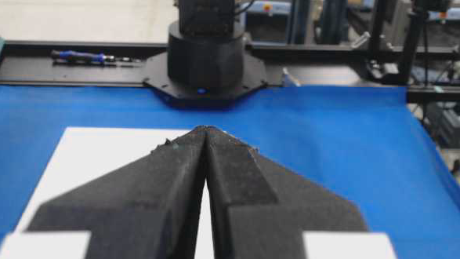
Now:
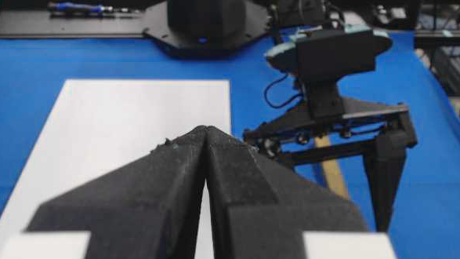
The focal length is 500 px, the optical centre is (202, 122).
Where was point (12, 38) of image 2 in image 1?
[15, 85]
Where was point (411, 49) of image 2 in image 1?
[404, 103]
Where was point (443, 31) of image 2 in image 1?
[435, 87]
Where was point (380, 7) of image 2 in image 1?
[373, 62]
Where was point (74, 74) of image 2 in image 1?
[74, 122]
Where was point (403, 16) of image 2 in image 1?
[396, 71]
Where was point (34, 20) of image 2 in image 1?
[37, 67]
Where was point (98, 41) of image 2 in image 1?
[99, 90]
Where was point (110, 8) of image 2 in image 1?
[112, 57]
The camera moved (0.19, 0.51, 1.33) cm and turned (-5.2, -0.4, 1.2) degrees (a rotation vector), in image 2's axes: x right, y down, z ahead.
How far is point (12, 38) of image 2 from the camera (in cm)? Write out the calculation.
Match in image 1: (15, 85)
Lens distortion: small
Without the rotation = (15, 85) rotated by (5.2, 0.4, -1.2) degrees = (16, 43)
Parallax in y = 43 - 38 = 5 px, too small to triangulate
Depth ≈ 79.1 cm
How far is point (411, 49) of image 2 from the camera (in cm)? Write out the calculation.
Match in image 1: (404, 103)
Lens distortion: small
Without the rotation = (404, 103) rotated by (5.2, 0.4, -1.2) degrees = (409, 53)
Parallax in y = 53 - 49 = 4 px, too small to triangulate
Depth ≈ 76.5 cm
